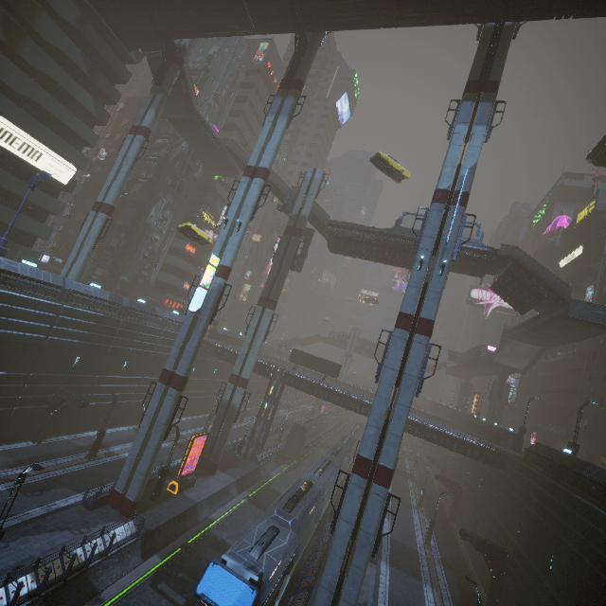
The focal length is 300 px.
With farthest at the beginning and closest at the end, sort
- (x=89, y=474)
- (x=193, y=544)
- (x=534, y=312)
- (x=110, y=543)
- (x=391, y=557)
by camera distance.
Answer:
(x=534, y=312) → (x=391, y=557) → (x=89, y=474) → (x=193, y=544) → (x=110, y=543)

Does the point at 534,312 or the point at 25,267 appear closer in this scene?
the point at 25,267

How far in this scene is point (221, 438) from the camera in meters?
31.7

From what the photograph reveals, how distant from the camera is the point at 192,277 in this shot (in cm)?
5347

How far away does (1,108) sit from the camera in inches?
1083

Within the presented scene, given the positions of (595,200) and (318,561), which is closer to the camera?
(318,561)

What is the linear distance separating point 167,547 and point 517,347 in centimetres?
4846

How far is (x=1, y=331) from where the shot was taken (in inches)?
875

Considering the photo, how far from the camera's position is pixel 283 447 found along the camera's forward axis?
4541 centimetres

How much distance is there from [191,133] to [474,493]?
194ft

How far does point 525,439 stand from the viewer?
53125 millimetres

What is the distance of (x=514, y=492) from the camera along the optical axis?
88.7ft

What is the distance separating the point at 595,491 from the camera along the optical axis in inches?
719

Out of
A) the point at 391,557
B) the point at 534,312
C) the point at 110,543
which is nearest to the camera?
the point at 110,543

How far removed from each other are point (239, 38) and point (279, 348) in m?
62.0

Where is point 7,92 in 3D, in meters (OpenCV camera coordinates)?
(-27.86, -19.84, 28.53)

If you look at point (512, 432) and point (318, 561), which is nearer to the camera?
point (318, 561)

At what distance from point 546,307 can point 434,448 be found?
51.7 metres

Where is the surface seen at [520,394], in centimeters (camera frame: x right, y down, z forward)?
(4321, 1817, 6025)

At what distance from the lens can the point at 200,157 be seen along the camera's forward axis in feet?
157

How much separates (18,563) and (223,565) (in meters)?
11.2

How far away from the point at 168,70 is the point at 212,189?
20563 millimetres

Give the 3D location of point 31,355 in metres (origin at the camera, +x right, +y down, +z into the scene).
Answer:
(-22.08, 4.28, 24.66)
